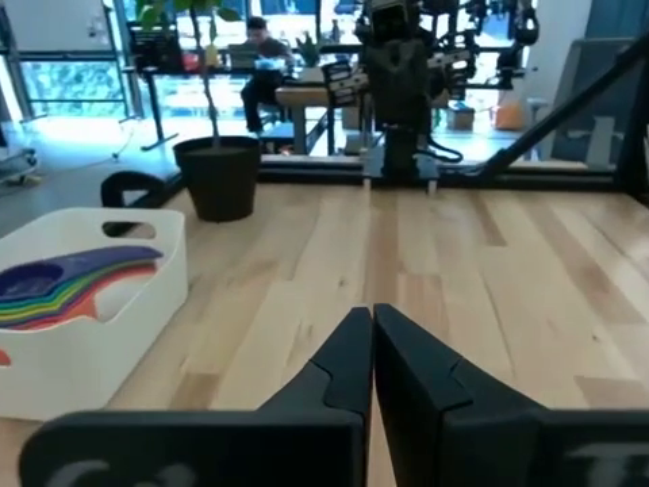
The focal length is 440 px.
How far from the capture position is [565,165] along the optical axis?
81.7cm

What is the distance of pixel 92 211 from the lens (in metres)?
0.443

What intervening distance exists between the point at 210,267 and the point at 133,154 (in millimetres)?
3592

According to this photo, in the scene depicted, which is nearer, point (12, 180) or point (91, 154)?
point (12, 180)

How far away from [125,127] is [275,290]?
14.033 ft

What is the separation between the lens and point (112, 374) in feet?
1.015

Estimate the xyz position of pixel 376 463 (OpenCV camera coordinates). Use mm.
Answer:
(33, 141, 277)

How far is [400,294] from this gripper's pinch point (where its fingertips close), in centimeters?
35.5

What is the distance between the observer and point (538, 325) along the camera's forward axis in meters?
0.405

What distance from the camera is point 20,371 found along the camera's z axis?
27.5 centimetres

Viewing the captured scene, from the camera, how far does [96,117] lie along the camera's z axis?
13.801 feet

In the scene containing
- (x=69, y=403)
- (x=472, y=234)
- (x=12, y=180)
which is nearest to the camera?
(x=69, y=403)

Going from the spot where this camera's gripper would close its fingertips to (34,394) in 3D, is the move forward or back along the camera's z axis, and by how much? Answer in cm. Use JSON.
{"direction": "forward", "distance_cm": 17.9}

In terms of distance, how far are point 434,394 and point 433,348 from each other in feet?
0.055

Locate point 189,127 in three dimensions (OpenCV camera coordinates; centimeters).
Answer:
(-117.4, -101.0, 383.7)

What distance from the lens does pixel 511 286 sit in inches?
18.37

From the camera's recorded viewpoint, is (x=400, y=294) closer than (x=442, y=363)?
No

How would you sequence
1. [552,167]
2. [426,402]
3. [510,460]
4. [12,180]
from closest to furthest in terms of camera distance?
1. [510,460]
2. [426,402]
3. [552,167]
4. [12,180]

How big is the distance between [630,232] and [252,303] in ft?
1.692

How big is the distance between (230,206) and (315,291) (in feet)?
0.723

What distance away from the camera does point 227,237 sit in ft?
1.927

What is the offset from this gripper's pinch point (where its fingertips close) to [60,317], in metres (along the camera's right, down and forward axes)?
(-0.197, 0.032, 0.198)

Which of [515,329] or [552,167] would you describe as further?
[552,167]

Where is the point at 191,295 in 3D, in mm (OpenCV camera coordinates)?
(-139, 55, 459)

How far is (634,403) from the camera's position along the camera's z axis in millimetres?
317

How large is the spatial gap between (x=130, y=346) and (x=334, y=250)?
10.88 inches

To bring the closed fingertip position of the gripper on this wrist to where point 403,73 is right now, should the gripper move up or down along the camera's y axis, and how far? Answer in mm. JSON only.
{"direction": "up", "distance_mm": 219}
